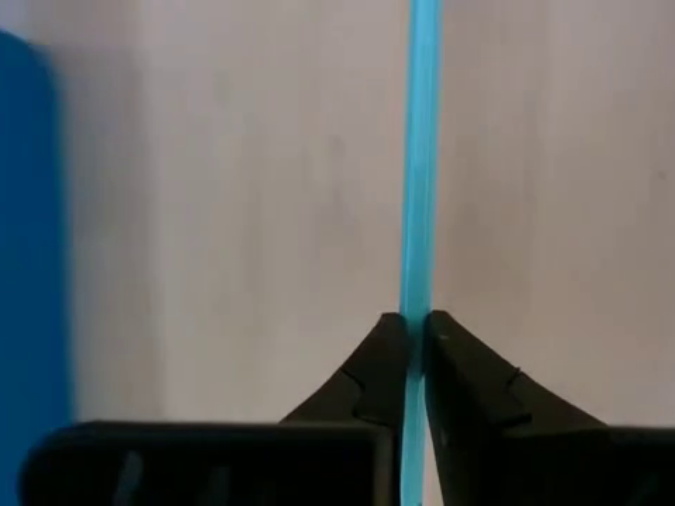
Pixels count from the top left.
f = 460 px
Q: What's the camera's distance to point [540, 405]?
A: 0.062 meters.
Q: How far does the camera sit from point [438, 437]?
A: 0.082 meters.
Q: depth check: point [543, 402] vs point [304, 165], which is farther
A: Point [304, 165].
Q: Between point [339, 295] and point [543, 402], how far is it?
A: 0.105 meters.
